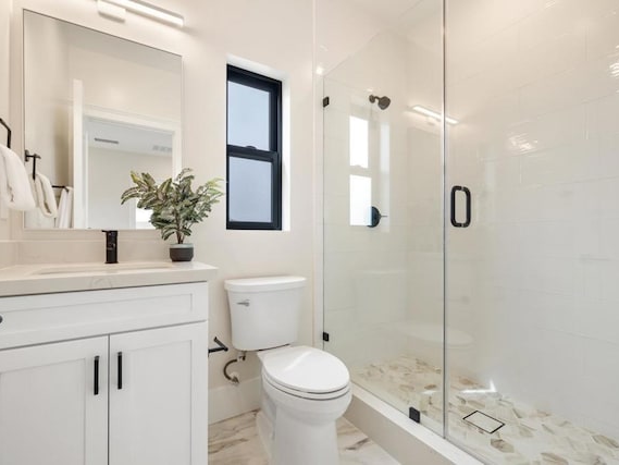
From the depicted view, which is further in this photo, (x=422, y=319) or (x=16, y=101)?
(x=422, y=319)

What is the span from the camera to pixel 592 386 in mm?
1519

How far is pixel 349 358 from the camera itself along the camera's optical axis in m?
1.99

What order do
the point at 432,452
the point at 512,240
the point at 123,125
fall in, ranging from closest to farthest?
the point at 432,452
the point at 123,125
the point at 512,240

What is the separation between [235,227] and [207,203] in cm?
36

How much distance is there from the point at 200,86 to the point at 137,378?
140cm

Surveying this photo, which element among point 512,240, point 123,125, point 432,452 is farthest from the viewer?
point 512,240

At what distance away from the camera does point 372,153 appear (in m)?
2.11

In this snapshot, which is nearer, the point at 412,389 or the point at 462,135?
the point at 412,389

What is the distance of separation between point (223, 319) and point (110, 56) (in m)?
1.39

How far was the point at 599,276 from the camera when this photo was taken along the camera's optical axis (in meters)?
1.51

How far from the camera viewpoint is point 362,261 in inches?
81.7

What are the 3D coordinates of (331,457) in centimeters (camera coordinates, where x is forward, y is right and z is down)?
(123, 8, 87)

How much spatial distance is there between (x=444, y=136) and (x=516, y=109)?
1.52 feet

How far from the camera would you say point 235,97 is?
1.95 metres

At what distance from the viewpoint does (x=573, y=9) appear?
1585 mm

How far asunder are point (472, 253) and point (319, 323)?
1066 mm

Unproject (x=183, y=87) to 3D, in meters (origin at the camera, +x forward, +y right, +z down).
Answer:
(1.62, -0.64, -0.74)

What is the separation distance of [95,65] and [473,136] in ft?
6.85

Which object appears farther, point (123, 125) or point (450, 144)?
point (450, 144)

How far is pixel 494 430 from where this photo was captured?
1.46 metres

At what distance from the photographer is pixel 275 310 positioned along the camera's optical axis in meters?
1.65

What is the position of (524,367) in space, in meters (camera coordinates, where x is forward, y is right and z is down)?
(1.76, 1.20, 0.75)
